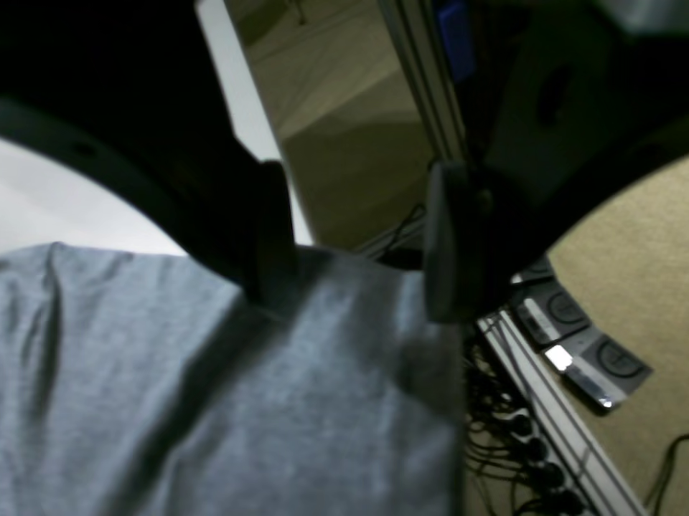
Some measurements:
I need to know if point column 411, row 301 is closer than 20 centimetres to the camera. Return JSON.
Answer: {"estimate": true}
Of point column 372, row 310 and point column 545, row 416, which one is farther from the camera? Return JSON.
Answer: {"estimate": "point column 545, row 416"}
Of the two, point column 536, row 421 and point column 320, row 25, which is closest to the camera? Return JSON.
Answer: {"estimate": "point column 536, row 421"}
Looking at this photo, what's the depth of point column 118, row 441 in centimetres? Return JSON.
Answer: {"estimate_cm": 15.9}
